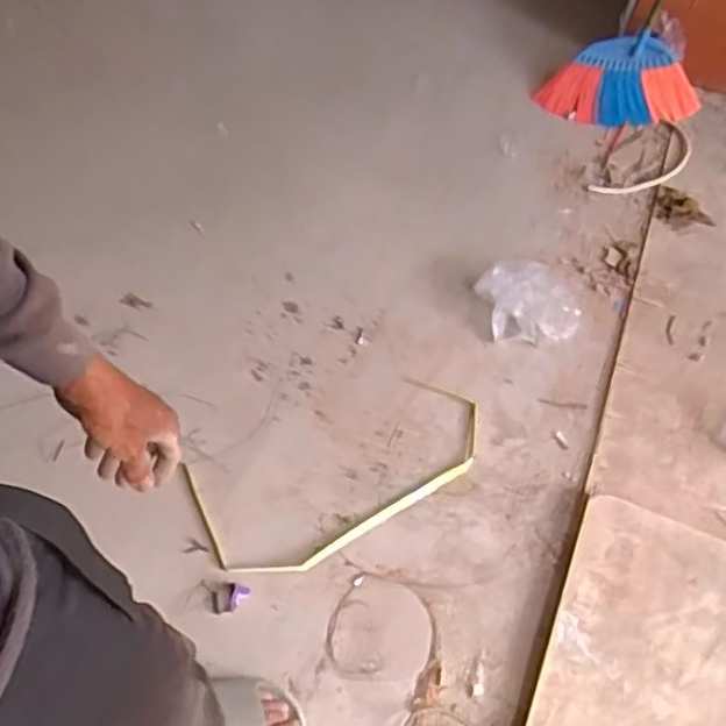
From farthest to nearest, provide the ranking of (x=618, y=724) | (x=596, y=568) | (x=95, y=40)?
(x=95, y=40) > (x=596, y=568) > (x=618, y=724)

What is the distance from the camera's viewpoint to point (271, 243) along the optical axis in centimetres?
153.7

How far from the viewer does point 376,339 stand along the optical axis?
142.7cm

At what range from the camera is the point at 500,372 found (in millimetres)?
1390

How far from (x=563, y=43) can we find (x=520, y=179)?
419 millimetres

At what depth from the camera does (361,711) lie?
3.563 feet

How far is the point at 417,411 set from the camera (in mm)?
1350

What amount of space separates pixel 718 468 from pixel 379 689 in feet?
2.222

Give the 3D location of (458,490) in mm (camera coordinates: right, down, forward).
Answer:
(162, 214, 1263)

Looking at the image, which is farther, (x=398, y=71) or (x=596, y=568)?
(x=398, y=71)

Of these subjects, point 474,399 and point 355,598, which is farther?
point 474,399

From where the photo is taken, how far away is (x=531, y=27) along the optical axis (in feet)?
6.248

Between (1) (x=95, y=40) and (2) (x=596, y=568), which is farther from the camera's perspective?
(1) (x=95, y=40)

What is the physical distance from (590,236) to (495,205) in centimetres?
21.1

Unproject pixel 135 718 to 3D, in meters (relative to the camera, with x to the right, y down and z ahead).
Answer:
(-0.155, 0.242, 0.510)

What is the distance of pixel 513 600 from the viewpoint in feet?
3.846

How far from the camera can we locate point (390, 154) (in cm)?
173.9

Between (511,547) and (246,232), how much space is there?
812 mm

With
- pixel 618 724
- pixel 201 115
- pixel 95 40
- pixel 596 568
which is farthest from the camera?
pixel 95 40

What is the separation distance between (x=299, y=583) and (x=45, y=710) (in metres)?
0.772

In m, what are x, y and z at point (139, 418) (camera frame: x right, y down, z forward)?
(-0.174, 0.043, 0.584)

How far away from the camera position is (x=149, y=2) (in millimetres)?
1953

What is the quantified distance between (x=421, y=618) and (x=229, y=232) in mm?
844
